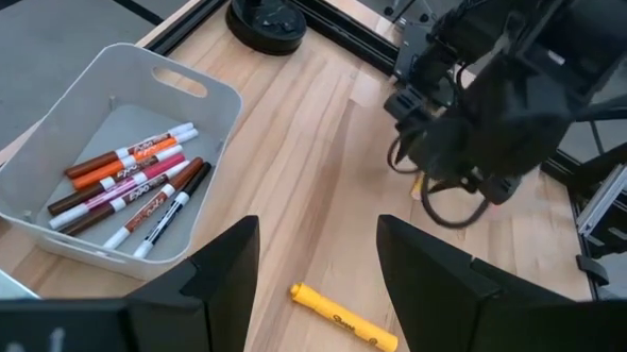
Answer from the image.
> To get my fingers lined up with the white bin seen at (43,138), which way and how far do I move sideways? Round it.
left 20cm
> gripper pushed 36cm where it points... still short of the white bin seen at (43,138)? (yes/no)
no
